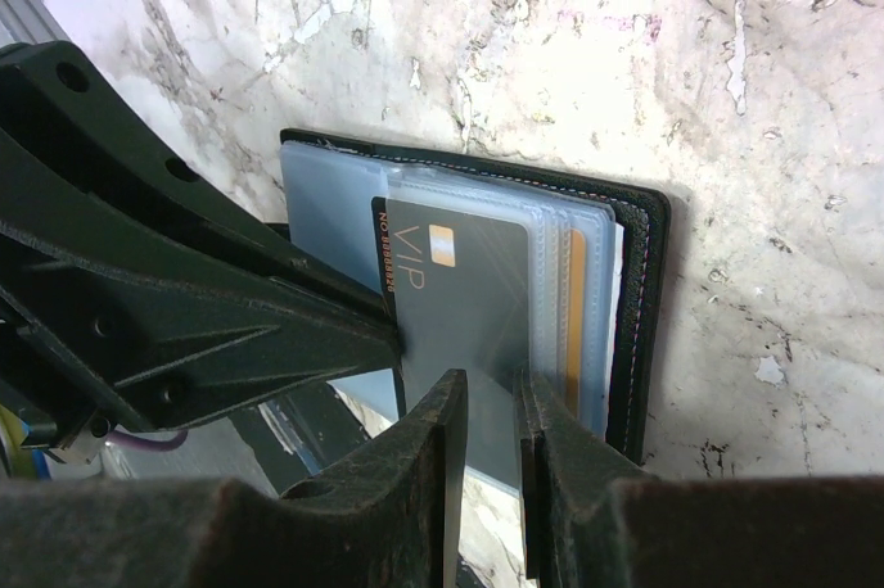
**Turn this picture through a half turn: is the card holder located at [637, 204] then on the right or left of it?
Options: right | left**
left

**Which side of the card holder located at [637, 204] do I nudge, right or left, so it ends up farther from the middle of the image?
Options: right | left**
left

